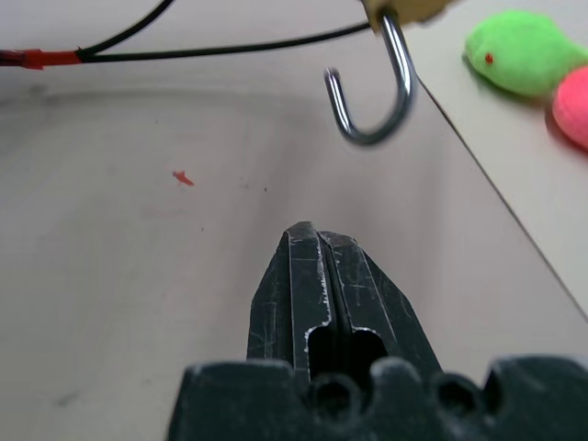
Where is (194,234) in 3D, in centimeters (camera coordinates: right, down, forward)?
(-5.2, 0.9, 19.9)

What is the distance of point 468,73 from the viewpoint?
1.130 feet

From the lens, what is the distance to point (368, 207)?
0.231m

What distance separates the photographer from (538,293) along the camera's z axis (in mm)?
214

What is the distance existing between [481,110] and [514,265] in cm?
15.5

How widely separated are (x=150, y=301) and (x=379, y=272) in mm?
134

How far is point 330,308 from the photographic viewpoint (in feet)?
0.211

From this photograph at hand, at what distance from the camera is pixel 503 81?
32.6 centimetres

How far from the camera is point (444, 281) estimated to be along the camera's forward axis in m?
0.209

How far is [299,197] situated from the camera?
0.227m

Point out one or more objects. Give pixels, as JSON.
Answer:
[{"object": "silver shackle", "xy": [403, 85]}]

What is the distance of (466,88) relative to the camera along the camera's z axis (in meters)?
0.330

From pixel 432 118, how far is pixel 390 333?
0.908 ft

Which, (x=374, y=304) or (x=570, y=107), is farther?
(x=570, y=107)

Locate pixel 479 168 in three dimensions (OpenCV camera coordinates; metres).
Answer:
(0.142, -0.038, 0.271)

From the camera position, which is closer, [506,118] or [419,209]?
[419,209]

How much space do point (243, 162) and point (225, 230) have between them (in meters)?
0.054
